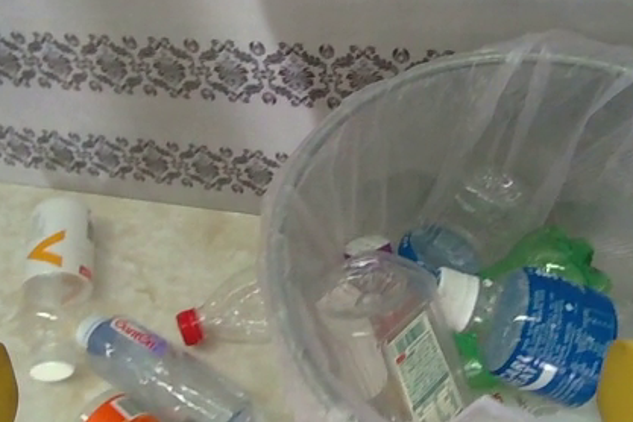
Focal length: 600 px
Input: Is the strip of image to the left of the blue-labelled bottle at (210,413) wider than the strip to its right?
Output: No
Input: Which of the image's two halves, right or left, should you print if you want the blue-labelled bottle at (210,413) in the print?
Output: Left
